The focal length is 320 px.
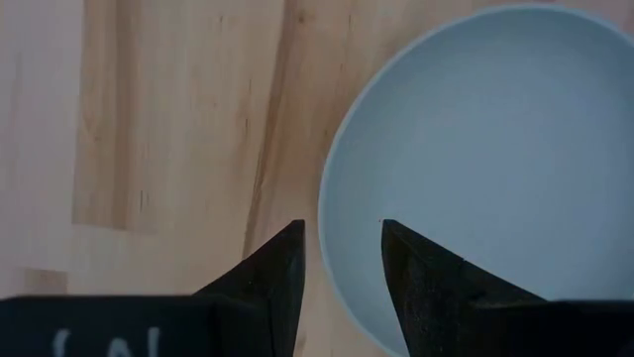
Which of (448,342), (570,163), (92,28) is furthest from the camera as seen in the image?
(570,163)

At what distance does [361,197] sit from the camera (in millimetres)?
183

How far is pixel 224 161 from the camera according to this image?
0.563 ft

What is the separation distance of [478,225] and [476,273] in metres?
0.143

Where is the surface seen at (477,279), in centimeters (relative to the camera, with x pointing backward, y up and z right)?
(-6.6, -2.0, 3.3)

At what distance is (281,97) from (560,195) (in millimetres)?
182

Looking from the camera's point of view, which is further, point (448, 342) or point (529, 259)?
point (529, 259)

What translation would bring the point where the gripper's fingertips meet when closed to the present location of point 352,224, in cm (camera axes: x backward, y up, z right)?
(-7.4, -0.5, 0.9)

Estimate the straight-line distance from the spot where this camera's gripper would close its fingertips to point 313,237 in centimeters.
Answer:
7.9

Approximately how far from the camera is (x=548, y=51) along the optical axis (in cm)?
17.6

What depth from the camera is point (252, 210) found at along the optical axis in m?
0.179

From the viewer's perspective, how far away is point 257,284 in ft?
0.210

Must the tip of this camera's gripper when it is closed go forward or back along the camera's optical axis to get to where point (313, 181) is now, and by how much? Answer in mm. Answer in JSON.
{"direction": "forward", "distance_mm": 70}

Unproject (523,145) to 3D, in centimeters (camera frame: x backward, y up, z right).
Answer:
(-19.0, 2.2, 12.2)

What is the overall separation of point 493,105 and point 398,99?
5.7 centimetres

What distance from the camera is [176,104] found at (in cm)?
16.3

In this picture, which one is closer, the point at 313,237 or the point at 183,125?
the point at 183,125

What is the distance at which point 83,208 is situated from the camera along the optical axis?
16.8 cm

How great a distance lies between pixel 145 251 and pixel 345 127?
5.06 inches

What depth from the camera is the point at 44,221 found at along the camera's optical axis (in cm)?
16.7

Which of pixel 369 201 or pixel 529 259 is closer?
pixel 369 201

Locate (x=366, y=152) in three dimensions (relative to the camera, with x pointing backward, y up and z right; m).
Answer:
(-0.177, 0.016, 0.026)

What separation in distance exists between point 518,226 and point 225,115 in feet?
0.618

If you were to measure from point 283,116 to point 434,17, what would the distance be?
9.6cm

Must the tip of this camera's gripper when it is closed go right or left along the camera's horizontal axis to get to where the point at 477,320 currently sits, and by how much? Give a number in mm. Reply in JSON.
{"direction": "right", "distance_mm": 17}

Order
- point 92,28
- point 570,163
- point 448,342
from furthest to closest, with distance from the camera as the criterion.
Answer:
point 570,163, point 92,28, point 448,342

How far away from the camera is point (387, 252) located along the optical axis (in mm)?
97
